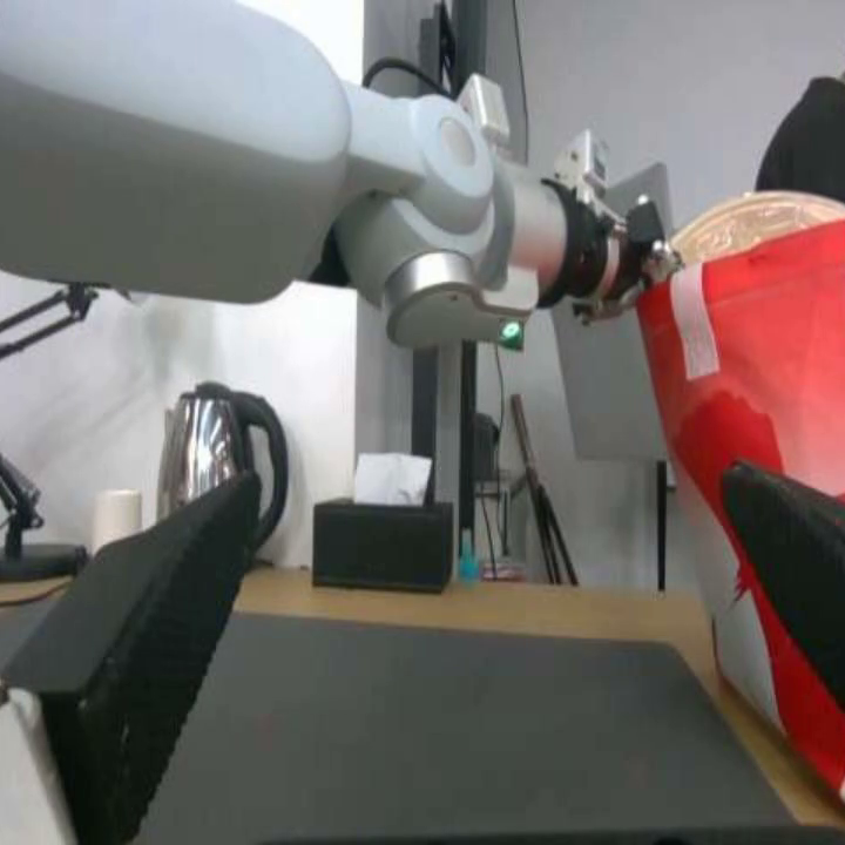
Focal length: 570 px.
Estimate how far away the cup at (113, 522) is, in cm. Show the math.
Actual size: about 7.1 cm
Opposite edges: (93, 522), (141, 522)
Apparent size = 141 - 93 = 48 px
Depth = focal length * actual size / apparent size = 570 * 7.1 / 48 = 84.3 cm
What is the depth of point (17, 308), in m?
1.120
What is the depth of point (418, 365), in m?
1.099
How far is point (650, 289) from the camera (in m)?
0.446
